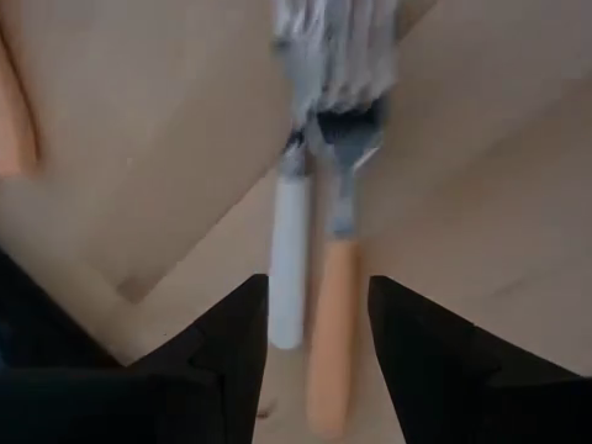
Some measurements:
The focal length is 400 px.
Query: depth from camera for the orange fork at (337,313)
Result: 178 millimeters
Query: Compare the depth of the point at (424,275) and the point at (438,52); which is closer to the camera?
Result: the point at (438,52)
Query: Is the point at (489,101) more remote from the camera than the point at (280,162)?
Result: no
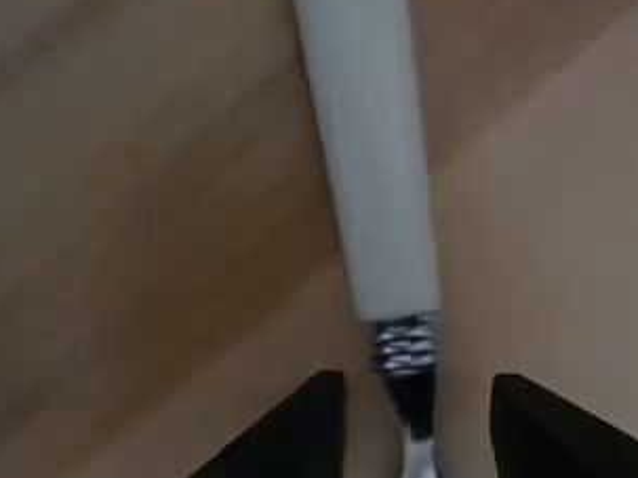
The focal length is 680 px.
Query: depth from camera for the white-handled fork at (371,156)
Result: 97 millimeters
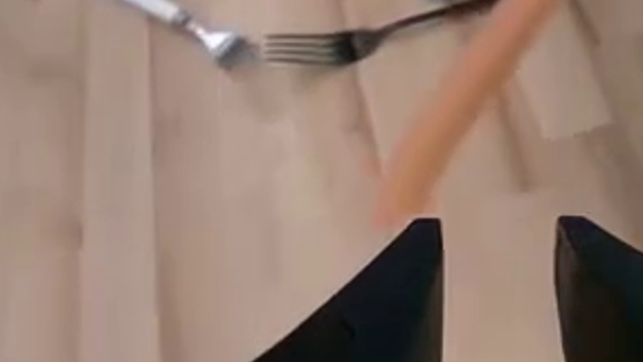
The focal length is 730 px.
Query: depth from camera for the point at (504,100)
Result: 415 millimeters
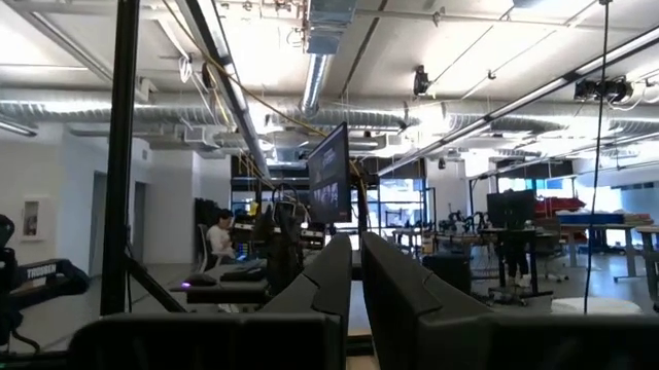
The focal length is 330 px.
Query: depth from camera for the point at (448,94)
Result: 4342 millimeters
